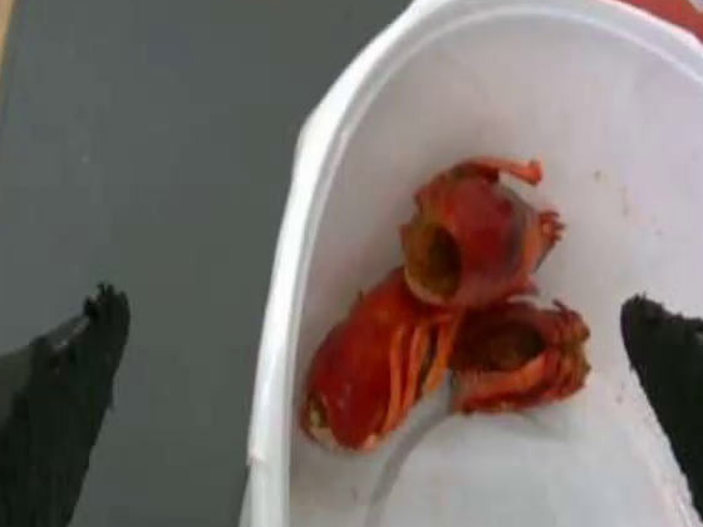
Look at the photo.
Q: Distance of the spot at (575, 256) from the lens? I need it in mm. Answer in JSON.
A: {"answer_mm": 217}
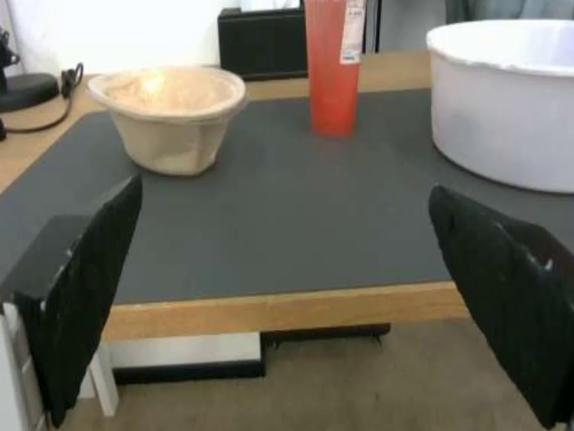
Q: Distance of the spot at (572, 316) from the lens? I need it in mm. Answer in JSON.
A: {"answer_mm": 77}
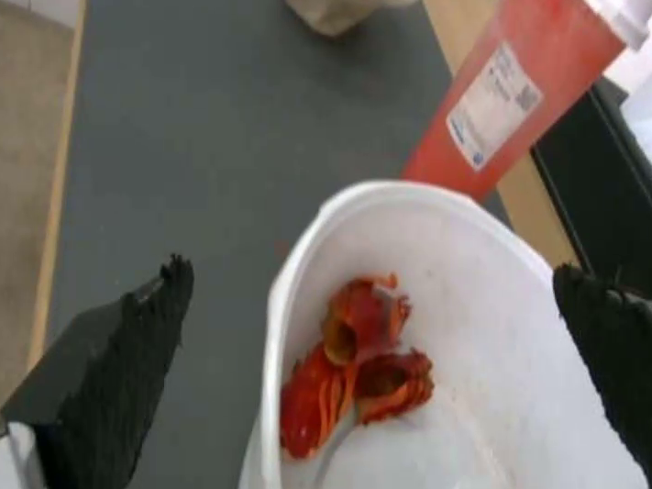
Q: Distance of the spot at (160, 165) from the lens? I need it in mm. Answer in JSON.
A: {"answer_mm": 278}
